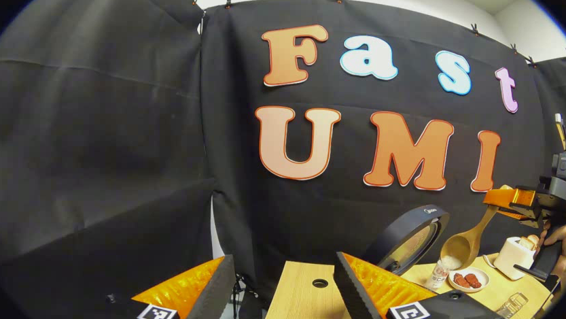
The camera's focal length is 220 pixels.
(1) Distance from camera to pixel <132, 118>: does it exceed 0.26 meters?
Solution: Yes
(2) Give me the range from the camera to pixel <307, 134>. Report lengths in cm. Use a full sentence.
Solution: Pixel <307, 134> appears at a camera distance of 80.8 centimeters.
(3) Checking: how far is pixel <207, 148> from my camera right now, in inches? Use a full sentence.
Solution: Seen from the camera, pixel <207, 148> lies at a depth of 35.2 inches.
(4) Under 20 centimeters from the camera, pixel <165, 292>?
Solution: Yes
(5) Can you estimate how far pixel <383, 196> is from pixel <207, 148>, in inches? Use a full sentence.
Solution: The direct distance between pixel <207, 148> and pixel <383, 196> works out to 29.8 inches.
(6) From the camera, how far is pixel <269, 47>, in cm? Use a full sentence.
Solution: The estimated depth of pixel <269, 47> from the camera is 79.9 centimeters.
